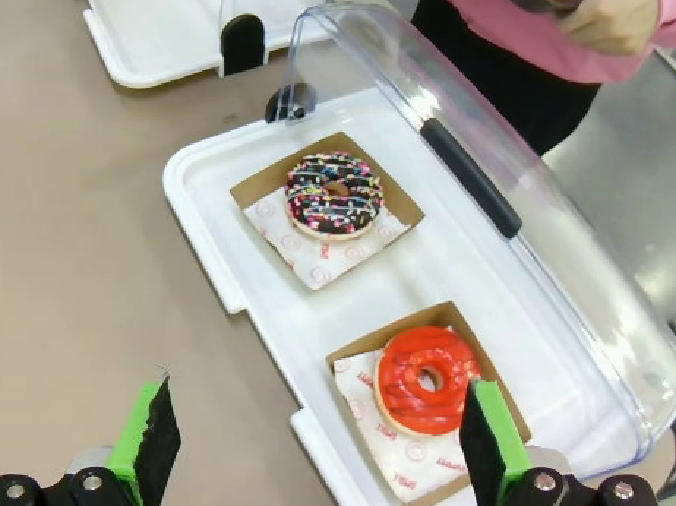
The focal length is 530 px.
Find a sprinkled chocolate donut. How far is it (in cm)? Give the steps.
Location: (331, 190)
Edges: (286, 195), (382, 195)
Span in pixels = 382 - 286 = 96 px
Real span ~ 9.1 cm
Distance = focal length * real span / span in pixels = 530 * 9.1 / 96 = 50.2 cm
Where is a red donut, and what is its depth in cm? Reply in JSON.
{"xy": [422, 353], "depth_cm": 42.0}
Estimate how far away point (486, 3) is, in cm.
64.4
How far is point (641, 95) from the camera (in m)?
2.266
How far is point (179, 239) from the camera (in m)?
0.493
